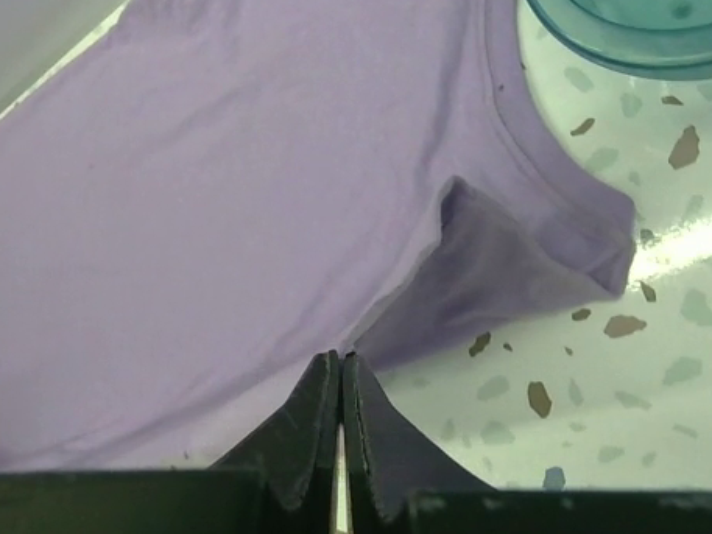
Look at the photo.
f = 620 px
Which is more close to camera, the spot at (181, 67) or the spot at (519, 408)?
the spot at (519, 408)
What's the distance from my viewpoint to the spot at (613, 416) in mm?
327 mm
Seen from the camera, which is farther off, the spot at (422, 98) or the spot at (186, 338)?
the spot at (186, 338)
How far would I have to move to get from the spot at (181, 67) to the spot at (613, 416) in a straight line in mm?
424 mm
